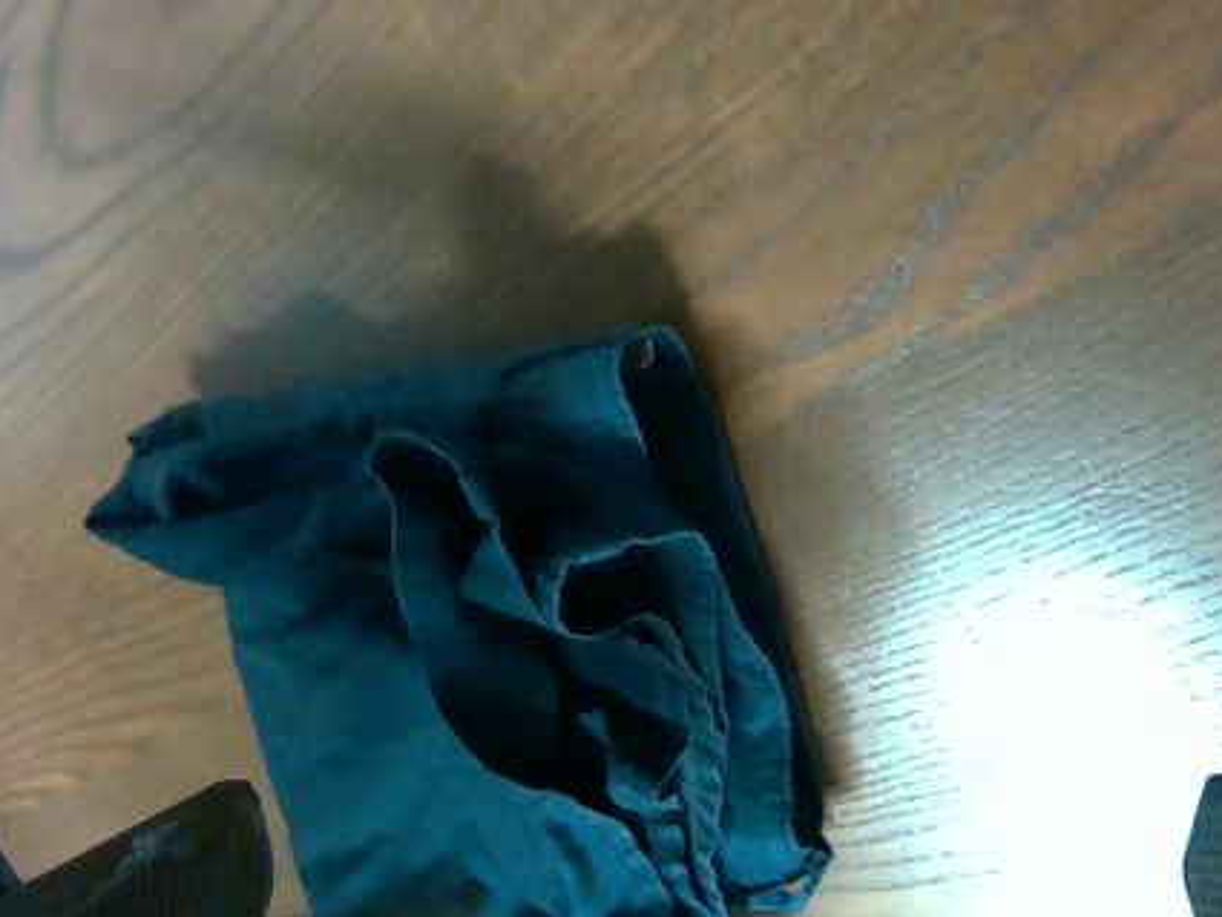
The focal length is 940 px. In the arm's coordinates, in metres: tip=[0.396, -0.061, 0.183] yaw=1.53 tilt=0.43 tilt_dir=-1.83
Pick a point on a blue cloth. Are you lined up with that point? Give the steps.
Blue cloth: at (464, 530)
Going straight down, the gripper lands at: (1007, 428)
Offset right in the image ≈ -0.144 m
Offset up in the image ≈ -0.032 m
Image right, in the arm's axes = (cos(yaw), sin(yaw)) = (cos(1.53), sin(1.53)) = (0.041, 0.999)
Image up, in the arm's axes = (-sin(yaw), cos(yaw)) = (-0.999, 0.041)
Move = offset right × image right + offset up × image up = -0.144 × (0.041, 0.999) + (-0.032) × (-0.999, 0.041) = (0.026, -0.145) m
Target = tip + move = (0.396, -0.061) + (0.026, -0.145) = (0.422, -0.206) m
Length of the move = √(0.026² + (-0.145)²) = 0.147 m
Lined up (within 0.02 m)? 0.147 ≥ 0.02, so no
